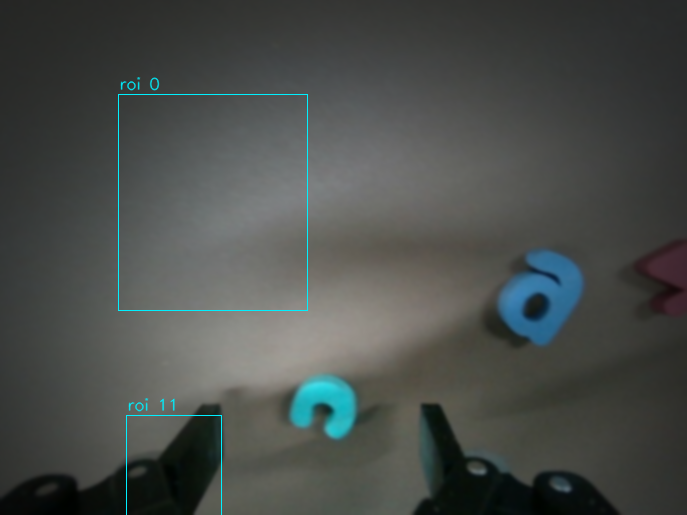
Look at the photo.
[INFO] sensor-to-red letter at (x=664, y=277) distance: 15.2 cm
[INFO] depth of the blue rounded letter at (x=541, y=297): 15.8 cm
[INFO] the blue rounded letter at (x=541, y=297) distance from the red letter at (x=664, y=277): 4.5 cm
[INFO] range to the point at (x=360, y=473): 17.1 cm
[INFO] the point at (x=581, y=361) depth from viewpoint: 16.4 cm
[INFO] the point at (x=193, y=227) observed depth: 15.7 cm
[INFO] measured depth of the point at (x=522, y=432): 16.8 cm
